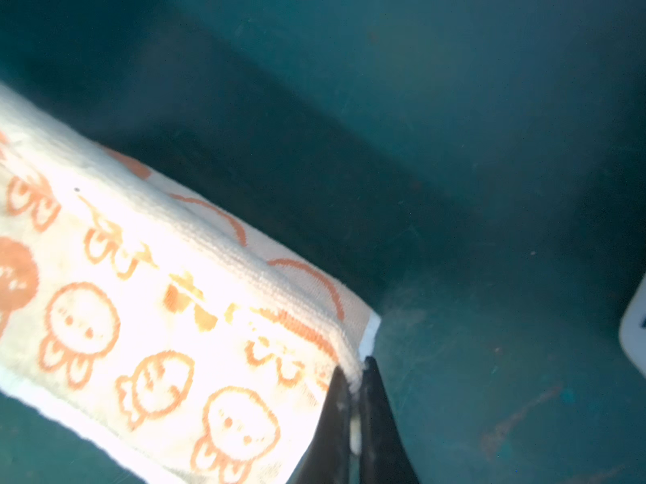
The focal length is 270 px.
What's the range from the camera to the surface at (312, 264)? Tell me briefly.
About 15.8 cm.

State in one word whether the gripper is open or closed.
Closed

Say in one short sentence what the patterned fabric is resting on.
The patterned fabric is on a dark teal surface.

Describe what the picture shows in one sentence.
A dark gripper pinches the edge of a white towel with orange cartoon drawings on a dark teal surface, with part of a white object at the right edge.

